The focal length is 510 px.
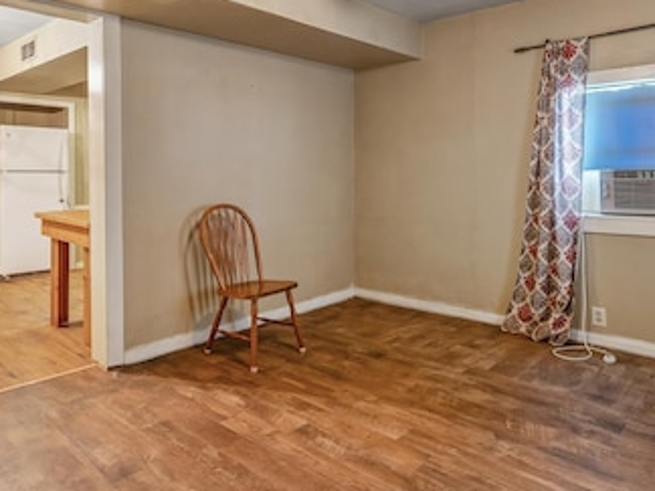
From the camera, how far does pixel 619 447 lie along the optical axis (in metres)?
2.53

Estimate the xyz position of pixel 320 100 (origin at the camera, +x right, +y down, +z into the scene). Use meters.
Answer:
(-0.09, -1.26, 4.31)

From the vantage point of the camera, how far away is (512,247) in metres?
4.11

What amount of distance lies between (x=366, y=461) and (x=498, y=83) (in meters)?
2.91

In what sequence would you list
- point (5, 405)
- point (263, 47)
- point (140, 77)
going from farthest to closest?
point (263, 47)
point (140, 77)
point (5, 405)

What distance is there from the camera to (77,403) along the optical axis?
251 centimetres

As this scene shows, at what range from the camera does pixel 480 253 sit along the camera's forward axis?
4241mm

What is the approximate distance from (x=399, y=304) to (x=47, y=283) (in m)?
3.41

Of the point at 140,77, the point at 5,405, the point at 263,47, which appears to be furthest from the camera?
the point at 263,47

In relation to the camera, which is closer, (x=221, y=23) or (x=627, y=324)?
(x=221, y=23)

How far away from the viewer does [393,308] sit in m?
4.62

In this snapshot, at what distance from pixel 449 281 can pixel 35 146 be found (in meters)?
4.30

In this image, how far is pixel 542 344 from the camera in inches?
151

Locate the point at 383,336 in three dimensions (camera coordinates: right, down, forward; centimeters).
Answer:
(33, 60, 384)

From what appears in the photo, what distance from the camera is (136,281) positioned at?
3047 millimetres

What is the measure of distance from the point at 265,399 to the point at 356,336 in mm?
1196

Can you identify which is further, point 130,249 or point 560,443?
point 130,249

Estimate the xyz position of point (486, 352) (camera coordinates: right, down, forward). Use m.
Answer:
(0.95, 0.64, 3.62)

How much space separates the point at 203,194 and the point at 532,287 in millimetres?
2370

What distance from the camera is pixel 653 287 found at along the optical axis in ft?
12.0

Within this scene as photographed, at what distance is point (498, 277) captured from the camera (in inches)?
165

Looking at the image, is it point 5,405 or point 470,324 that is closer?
point 5,405

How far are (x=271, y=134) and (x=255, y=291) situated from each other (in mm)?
1361
